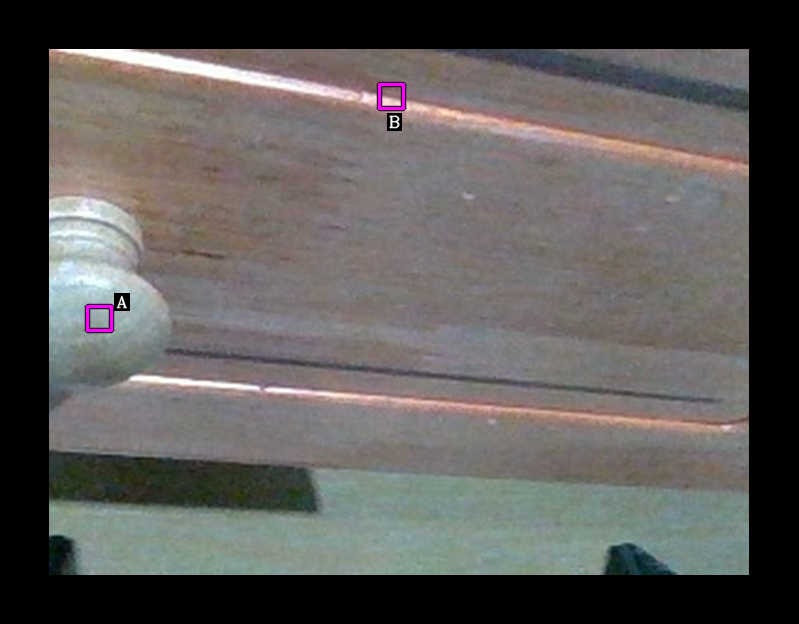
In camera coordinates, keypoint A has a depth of 12.6 cm.
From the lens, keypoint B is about 13.6 cm away.
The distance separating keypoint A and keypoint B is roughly 4.9 cm.
